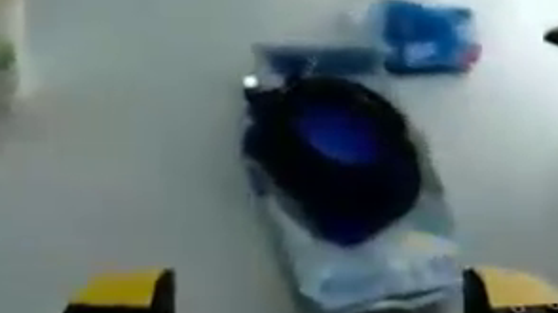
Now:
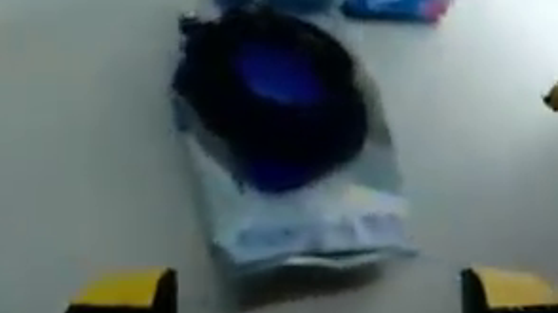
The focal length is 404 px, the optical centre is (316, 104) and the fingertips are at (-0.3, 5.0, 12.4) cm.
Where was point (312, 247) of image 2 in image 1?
[391, 291]
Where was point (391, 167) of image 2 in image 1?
[445, 214]
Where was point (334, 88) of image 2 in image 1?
[391, 145]
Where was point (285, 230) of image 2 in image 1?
[364, 278]
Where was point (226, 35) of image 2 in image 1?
[292, 102]
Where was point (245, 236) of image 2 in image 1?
[328, 285]
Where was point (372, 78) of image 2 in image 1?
[420, 132]
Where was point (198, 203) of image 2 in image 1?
[281, 260]
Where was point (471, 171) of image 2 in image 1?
[510, 210]
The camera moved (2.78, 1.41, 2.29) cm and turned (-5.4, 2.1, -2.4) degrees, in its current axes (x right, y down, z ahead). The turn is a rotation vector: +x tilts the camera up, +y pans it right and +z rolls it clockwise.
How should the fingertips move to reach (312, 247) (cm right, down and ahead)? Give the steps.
Same point in image 1: (391, 291)
Lens distortion: too large to triangulate
Depth ≈ 17.3 cm
Right of the camera ≈ -0.2 cm
Down from the camera ≈ 6.4 cm
From the fingertips = (right, down, depth) - fingertips = (-0.2, 6.4, 17.3) - (-0.3, 5.0, 12.4) = (0.1, 1.4, 4.9) cm
Between the fingers? no
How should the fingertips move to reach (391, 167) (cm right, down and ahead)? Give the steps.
Same point in image 1: (445, 214)
Lens distortion: too large to triangulate
Depth ≈ 23.8 cm
Right of the camera ≈ 4.6 cm
Down from the camera ≈ 3.8 cm
From the fingertips = (right, down, depth) - fingertips = (4.6, 3.8, 23.8) - (-0.3, 5.0, 12.4) = (4.9, -1.2, 11.4) cm
Between the fingers? no
